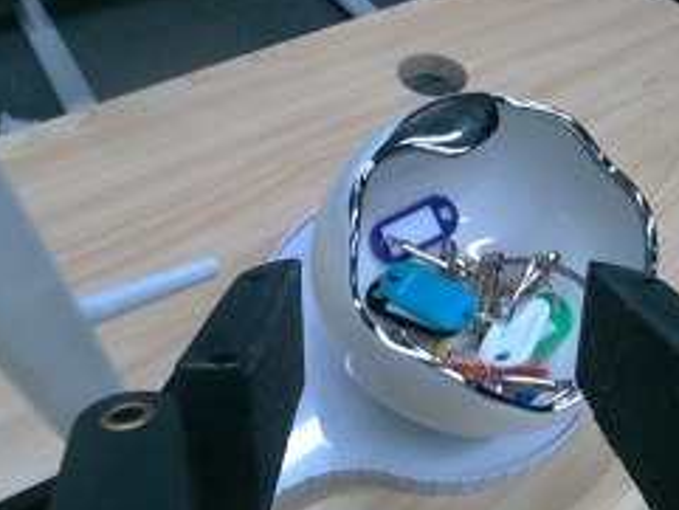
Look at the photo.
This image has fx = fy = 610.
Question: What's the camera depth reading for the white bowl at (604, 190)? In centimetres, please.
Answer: Roughly 24.9 cm.

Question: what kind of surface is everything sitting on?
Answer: a light wood-grain desk

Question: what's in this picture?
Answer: a robot gripper is reaching around a shiny white bowl with a silvery wavy rim, which holds a bunch of colourful key tags and metal bits.

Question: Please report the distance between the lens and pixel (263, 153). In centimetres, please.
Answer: Roughly 37.8 cm.

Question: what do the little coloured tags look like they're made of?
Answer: they look like they're made of plastic.

